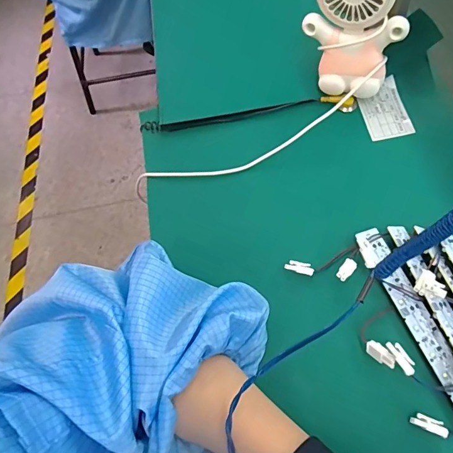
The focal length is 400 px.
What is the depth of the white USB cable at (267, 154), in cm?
42.6
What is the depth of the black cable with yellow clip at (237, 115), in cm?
47.2
